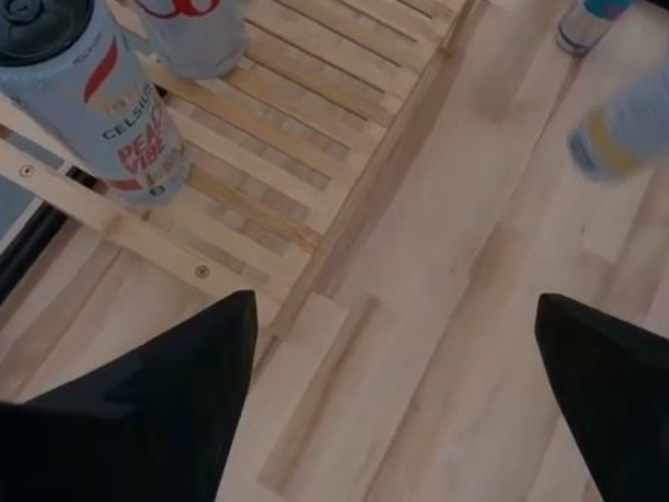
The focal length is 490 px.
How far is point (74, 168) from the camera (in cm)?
36.8
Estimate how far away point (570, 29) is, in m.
0.570
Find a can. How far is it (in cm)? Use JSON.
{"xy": [35, 33], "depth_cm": 18.5}
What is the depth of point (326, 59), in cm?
37.0
